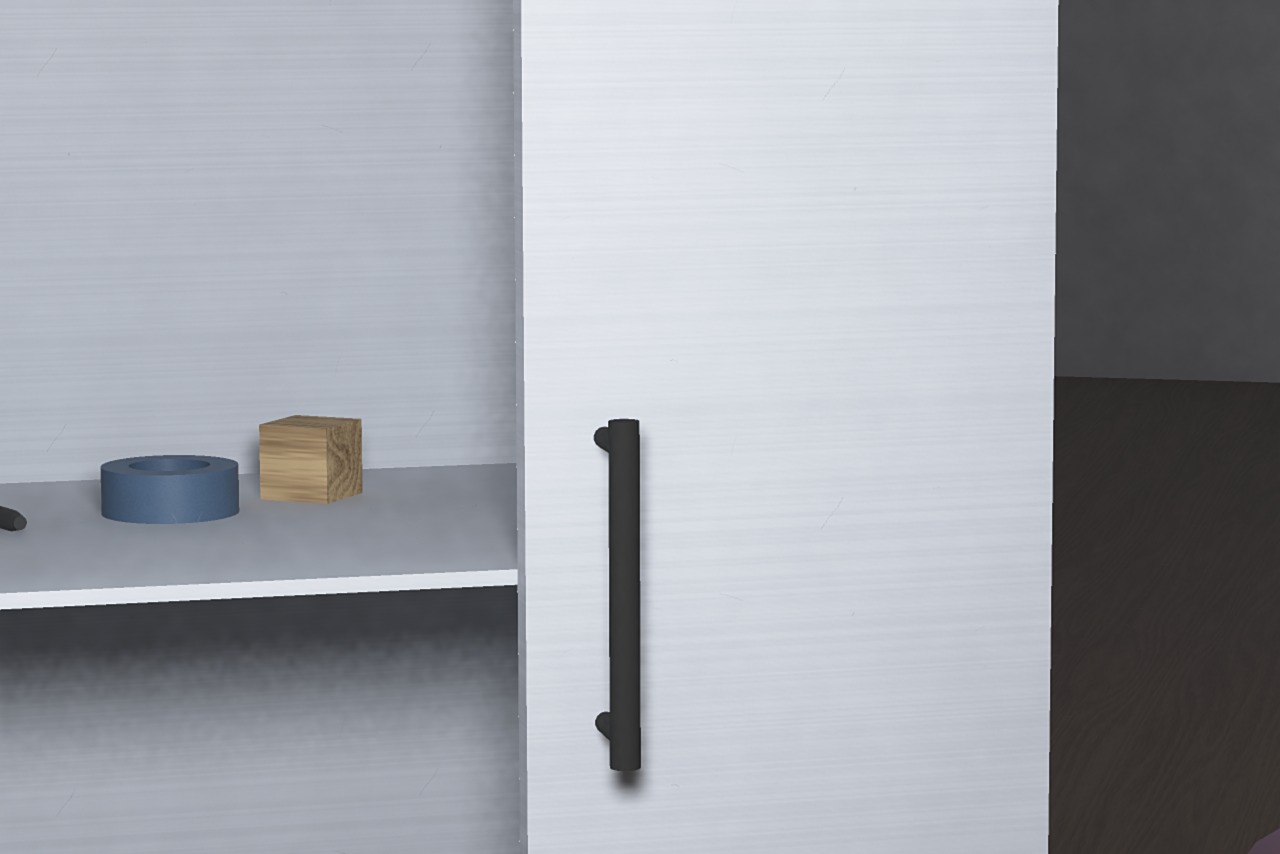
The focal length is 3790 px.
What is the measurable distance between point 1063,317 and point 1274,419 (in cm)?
40.5

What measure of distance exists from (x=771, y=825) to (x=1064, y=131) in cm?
292.8

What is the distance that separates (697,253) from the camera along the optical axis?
135.0 cm

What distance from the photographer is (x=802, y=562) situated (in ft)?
4.511

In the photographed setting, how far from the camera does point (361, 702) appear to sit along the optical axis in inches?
63.68

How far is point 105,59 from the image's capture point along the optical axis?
1.555m

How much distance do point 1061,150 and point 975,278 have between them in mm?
2903

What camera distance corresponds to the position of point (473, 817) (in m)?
1.636

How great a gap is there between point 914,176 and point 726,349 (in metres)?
0.093

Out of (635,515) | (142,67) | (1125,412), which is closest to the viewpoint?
(635,515)

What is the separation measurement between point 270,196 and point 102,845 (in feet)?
0.929

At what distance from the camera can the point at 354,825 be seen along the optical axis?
1.624 m

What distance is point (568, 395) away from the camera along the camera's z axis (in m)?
1.345

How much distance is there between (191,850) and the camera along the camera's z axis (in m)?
1.608

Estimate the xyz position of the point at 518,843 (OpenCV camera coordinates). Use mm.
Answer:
(-53, 181, 1643)

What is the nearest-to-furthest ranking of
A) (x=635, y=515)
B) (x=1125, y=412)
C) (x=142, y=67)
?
(x=635, y=515) → (x=142, y=67) → (x=1125, y=412)

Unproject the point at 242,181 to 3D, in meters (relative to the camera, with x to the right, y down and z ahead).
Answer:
(-0.165, -0.102, 1.575)

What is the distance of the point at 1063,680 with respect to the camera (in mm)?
2635

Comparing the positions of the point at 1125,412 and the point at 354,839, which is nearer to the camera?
the point at 354,839

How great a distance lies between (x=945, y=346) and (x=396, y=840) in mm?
392

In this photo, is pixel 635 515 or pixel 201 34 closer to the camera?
pixel 635 515

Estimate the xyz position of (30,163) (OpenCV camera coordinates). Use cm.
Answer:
(-25.0, -10.8, 155.3)
